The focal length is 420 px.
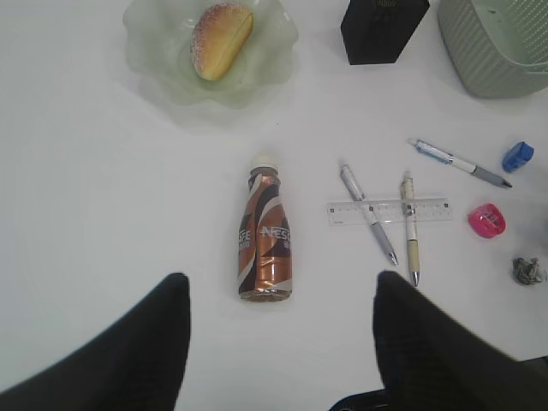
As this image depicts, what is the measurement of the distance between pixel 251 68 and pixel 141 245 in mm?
278

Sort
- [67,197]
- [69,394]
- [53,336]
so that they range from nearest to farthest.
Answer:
[69,394] → [53,336] → [67,197]

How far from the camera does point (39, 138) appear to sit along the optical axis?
1.638 feet

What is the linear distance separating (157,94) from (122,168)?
0.365 ft

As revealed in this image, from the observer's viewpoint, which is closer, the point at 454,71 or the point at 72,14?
the point at 72,14

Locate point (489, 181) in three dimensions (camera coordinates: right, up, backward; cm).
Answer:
(28.7, 1.3, -56.7)

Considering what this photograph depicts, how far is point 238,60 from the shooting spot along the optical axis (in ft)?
1.899

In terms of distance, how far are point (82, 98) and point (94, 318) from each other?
26.7cm

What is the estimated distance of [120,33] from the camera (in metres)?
0.571

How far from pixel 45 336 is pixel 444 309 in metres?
0.431

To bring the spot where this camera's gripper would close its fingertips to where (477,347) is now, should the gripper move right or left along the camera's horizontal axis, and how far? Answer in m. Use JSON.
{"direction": "right", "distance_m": 0.036}

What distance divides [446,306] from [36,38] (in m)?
0.610

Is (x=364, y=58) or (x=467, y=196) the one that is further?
(x=364, y=58)

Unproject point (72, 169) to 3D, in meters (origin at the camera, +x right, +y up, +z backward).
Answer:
(-0.234, 0.026, -0.491)

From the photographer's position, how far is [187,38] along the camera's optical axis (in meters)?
0.580

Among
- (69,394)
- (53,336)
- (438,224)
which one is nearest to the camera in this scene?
(69,394)

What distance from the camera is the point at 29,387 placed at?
67mm

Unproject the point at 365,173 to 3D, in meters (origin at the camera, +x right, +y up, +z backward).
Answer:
(0.118, 0.024, -0.546)

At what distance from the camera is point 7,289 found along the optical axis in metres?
0.433

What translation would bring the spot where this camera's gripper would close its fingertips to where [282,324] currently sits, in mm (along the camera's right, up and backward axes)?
(6, -113, -338)

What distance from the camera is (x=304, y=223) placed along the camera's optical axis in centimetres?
50.7

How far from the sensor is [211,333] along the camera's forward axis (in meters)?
0.445

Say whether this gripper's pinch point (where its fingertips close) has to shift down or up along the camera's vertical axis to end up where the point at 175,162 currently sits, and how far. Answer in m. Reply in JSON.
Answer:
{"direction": "up", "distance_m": 0.068}

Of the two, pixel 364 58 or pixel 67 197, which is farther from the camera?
pixel 364 58

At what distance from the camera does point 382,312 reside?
111 mm

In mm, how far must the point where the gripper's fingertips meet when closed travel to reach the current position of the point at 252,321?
353

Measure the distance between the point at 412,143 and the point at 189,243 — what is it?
0.324 metres
